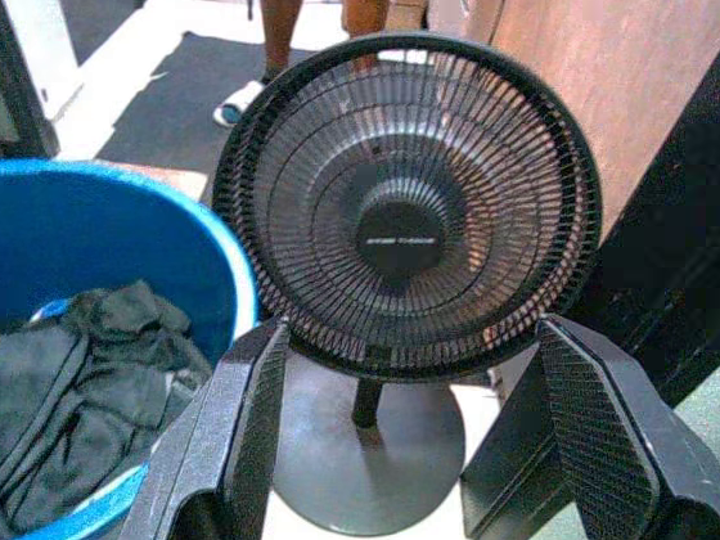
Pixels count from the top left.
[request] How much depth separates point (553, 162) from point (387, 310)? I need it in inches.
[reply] 3.6 inches
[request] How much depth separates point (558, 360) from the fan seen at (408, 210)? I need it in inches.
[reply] 14.1 inches
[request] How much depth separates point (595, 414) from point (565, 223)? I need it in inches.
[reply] 14.6 inches
